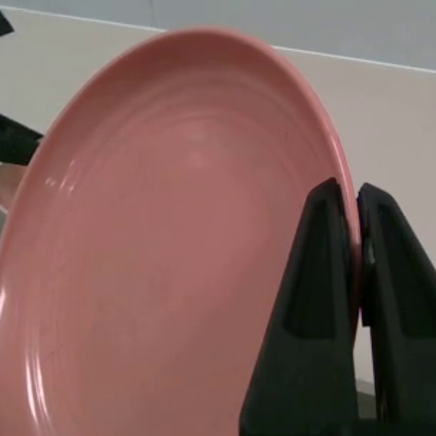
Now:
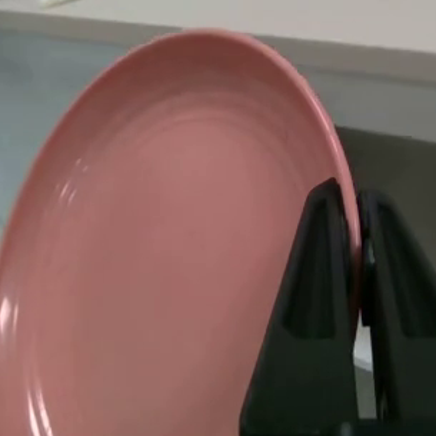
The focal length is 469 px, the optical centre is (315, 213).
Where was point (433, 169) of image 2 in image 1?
hidden
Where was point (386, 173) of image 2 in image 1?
hidden
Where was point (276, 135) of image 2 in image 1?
moved
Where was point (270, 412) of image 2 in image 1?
on the gripper
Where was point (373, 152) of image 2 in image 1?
hidden
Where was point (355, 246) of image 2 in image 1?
on the gripper
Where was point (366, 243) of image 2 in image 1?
on the gripper
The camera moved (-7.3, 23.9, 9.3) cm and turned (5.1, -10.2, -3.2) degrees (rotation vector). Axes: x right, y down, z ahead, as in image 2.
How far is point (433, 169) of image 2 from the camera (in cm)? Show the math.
Match in image 1: hidden, so can't triangulate
Estimated depth ≈ 78.3 cm
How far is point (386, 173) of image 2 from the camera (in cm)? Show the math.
Match in image 1: hidden, so can't triangulate
Estimated depth ≈ 78.0 cm
